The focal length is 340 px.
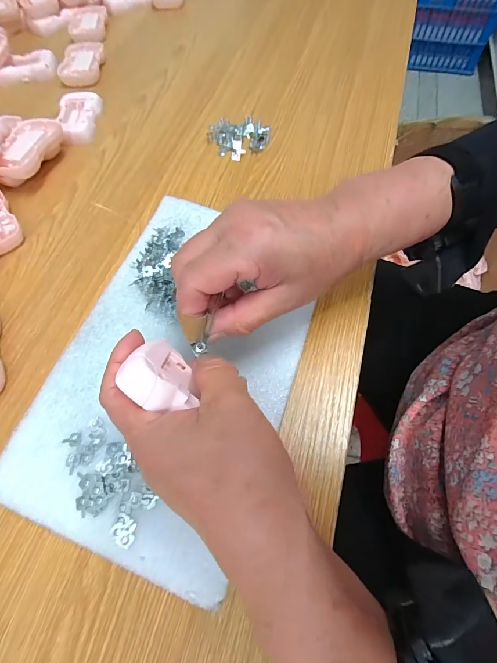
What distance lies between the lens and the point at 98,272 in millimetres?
334

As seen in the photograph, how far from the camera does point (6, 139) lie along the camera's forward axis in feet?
1.264

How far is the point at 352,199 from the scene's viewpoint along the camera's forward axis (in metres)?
0.219

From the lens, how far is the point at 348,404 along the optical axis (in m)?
0.267

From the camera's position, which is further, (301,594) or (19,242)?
(19,242)

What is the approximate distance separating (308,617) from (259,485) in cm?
5.2

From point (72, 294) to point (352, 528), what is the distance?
1.299ft

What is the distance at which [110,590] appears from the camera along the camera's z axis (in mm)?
217

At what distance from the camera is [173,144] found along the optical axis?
42.9 cm

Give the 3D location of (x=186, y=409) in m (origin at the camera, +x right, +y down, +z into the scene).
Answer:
(-0.034, 0.043, 0.187)

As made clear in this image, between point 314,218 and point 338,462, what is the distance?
0.173m

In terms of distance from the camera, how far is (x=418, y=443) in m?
0.303

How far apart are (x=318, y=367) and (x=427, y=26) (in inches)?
88.91

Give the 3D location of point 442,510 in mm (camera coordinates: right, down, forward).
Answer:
(158, 145, 274)

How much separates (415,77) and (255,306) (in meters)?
2.253

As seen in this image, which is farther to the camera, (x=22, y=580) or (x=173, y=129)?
(x=173, y=129)

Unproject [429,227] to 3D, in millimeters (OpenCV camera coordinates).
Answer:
(124, -72, 230)

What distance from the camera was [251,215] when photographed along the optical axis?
0.188 m

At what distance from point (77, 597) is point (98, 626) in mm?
22

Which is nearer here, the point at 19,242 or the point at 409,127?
the point at 19,242

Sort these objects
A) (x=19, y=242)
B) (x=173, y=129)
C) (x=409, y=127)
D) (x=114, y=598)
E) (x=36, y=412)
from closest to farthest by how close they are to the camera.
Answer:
(x=114, y=598)
(x=36, y=412)
(x=19, y=242)
(x=173, y=129)
(x=409, y=127)

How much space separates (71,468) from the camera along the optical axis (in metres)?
0.243

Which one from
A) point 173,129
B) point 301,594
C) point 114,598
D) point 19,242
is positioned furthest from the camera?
point 173,129
